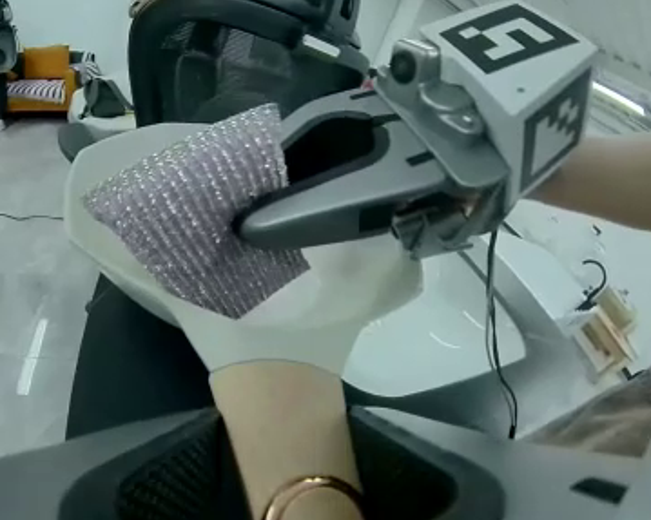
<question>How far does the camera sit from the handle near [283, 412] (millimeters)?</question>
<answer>86</answer>
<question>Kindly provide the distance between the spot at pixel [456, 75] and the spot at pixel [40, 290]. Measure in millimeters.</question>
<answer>1396</answer>
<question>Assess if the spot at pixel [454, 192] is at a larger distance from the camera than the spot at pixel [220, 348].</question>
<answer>Yes.</answer>
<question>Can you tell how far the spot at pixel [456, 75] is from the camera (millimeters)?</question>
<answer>112</answer>
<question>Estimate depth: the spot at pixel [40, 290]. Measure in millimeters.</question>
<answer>761</answer>
